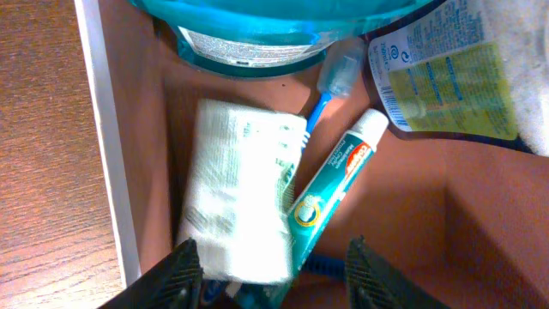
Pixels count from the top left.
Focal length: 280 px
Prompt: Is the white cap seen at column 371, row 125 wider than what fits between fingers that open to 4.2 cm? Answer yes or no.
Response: No

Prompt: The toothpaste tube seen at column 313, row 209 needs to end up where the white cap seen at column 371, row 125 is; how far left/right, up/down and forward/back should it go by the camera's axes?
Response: Right by 3.6 cm / up by 5.0 cm / forward by 0.6 cm

